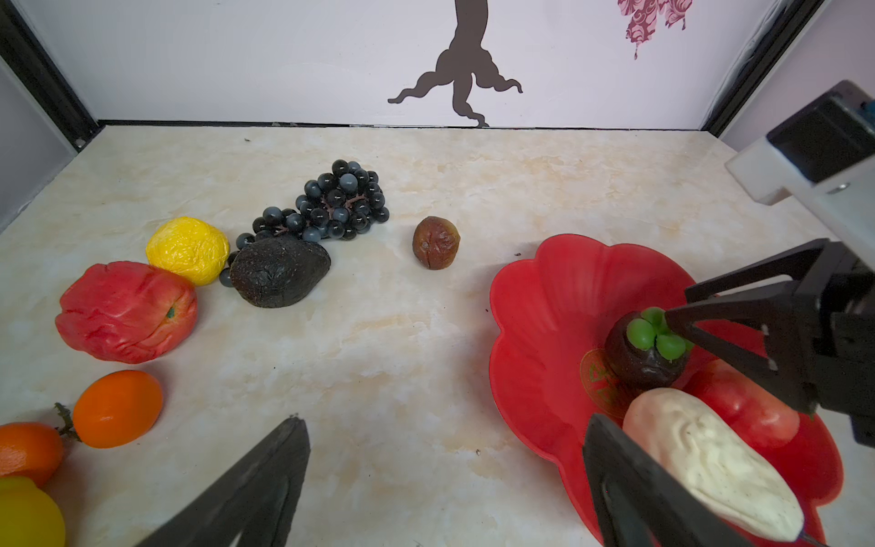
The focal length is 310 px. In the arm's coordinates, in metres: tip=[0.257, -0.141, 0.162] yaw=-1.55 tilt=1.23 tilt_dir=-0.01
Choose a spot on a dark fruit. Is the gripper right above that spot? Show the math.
Dark fruit: pixel (435, 236)
Spot straight below the gripper: (418, 509)
Offset right in the image ≈ 0.004 m
Offset up in the image ≈ 0.201 m
Image right, in the arm's axes = (cos(yaw), sin(yaw)) = (cos(-1.55), sin(-1.55)) = (0.021, -1.000)
Image up, in the arm's axes = (-sin(yaw), cos(yaw)) = (1.000, 0.021)
Move = offset right × image right + offset up × image up = 0.004 × (0.021, -1.000) + 0.201 × (1.000, 0.021) = (0.201, 0.000) m
Goal = tip + move = (0.257, -0.141) + (0.201, 0.000) = (0.458, -0.141) m
Distance to move = √(0.201² + 0.000²) = 0.201 m
Lined up (within 0.02 m)? 0.201 ≥ 0.02, so no
